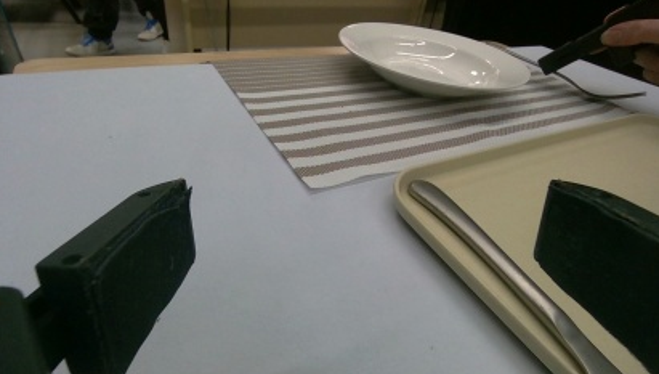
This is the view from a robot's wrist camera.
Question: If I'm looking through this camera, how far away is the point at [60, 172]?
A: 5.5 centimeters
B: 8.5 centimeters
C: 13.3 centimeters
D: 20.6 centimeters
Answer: D

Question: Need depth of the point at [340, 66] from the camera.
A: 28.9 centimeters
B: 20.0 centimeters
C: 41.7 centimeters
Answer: C

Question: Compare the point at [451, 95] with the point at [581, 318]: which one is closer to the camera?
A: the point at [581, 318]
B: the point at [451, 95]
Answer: A

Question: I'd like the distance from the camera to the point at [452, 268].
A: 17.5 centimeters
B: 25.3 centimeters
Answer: A

